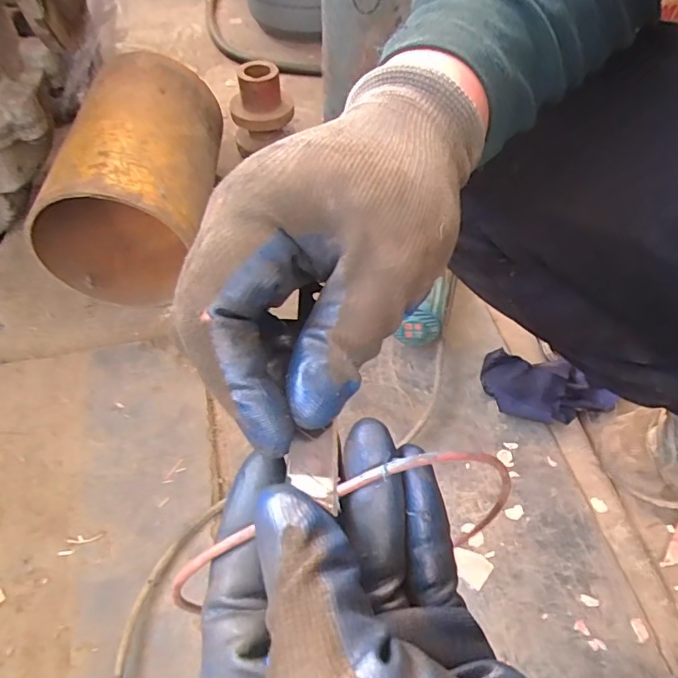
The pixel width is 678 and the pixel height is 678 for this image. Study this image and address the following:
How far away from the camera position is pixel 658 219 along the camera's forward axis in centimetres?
30.0

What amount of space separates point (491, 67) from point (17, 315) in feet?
2.492

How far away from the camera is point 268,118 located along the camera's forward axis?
87.4cm

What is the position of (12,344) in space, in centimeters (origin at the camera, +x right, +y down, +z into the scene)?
(-47.1, 0.8, 70.0)

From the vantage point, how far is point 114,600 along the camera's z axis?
0.500m

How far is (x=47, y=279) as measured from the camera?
76.2 centimetres

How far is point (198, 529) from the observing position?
0.535 metres

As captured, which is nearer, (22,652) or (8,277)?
(22,652)

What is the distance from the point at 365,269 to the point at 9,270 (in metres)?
0.823

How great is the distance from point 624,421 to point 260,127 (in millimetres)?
748

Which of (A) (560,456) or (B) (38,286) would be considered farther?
(B) (38,286)

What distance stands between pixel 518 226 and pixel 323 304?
206 mm

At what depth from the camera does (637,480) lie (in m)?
0.553

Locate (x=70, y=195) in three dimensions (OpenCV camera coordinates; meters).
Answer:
(-0.316, -0.169, 0.572)

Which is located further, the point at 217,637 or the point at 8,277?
the point at 8,277

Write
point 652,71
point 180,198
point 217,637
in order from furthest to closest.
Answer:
point 180,198, point 652,71, point 217,637

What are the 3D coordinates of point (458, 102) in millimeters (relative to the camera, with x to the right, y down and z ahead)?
(49, -96, 198)

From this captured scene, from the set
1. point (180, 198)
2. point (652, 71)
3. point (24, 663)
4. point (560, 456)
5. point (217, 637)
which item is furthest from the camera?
point (180, 198)

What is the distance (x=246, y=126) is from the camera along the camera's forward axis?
34.54 inches

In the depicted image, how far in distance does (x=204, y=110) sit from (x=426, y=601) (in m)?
0.798

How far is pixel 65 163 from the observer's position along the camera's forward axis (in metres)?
0.599

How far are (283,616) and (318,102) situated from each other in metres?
1.234

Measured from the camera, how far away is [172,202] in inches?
24.78
